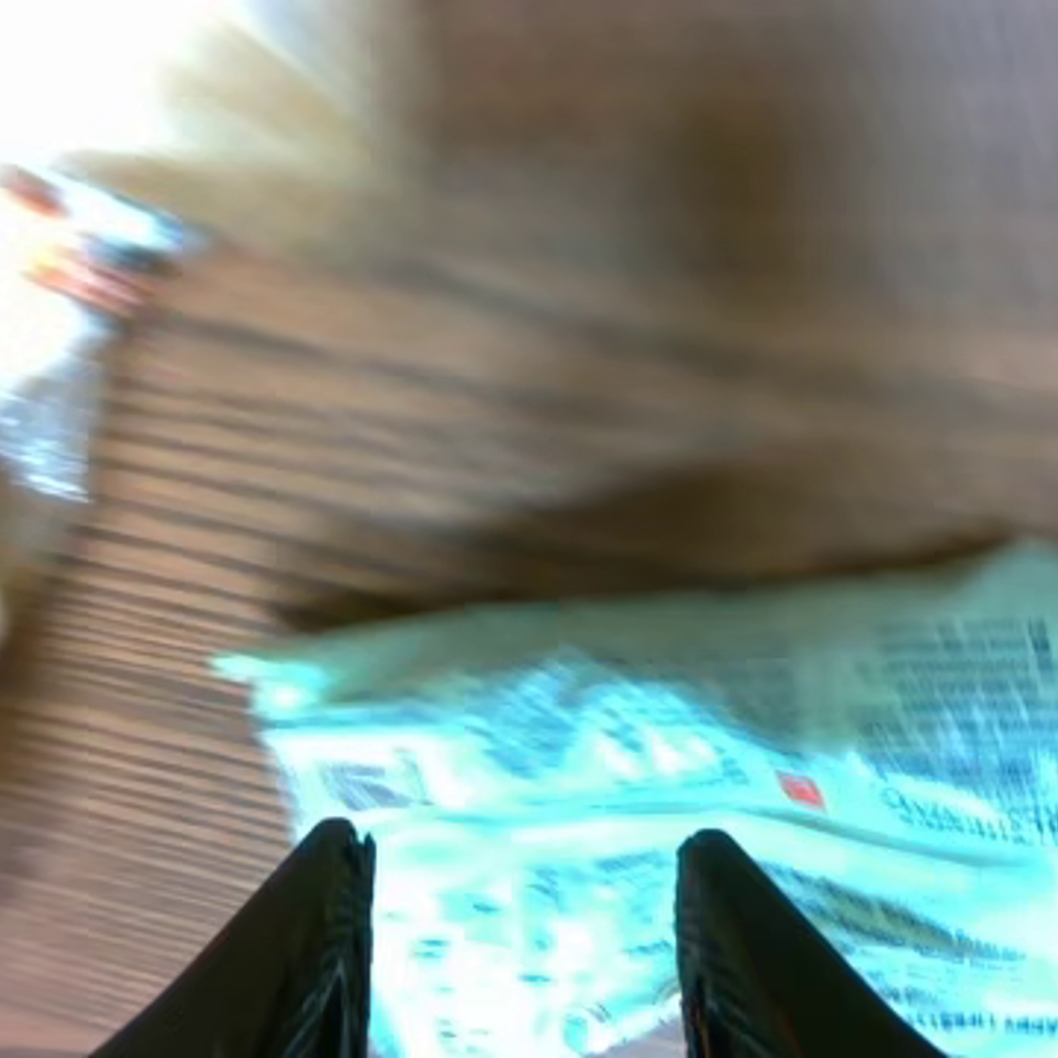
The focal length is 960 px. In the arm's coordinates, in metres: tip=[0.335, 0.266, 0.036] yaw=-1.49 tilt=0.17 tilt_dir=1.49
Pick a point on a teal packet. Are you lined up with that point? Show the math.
Teal packet: at (915, 724)
Spot straight below the gripper: (581, 737)
Error right in the picture ≈ 0.038 m
Error up in the picture ≈ 0.008 m
Picture right, in the arm's axes = (cos(yaw), sin(yaw)) = (cos(-1.49), sin(-1.49)) = (0.081, -0.997)
Picture up, in the arm's axes = (-sin(yaw), cos(yaw)) = (0.997, 0.081)
Move = error right × picture right + error up × picture up = 0.038 × (0.081, -0.997) + 0.008 × (0.997, 0.081) = (0.011, -0.037) m
Target = tip + move = (0.335, 0.266) + (0.011, -0.037) = (0.346, 0.229) m
Distance to move = √(0.011² + (-0.037)²) = 0.039 m
Lined up (within 0.02 m)? 0.039 ≥ 0.02, so no
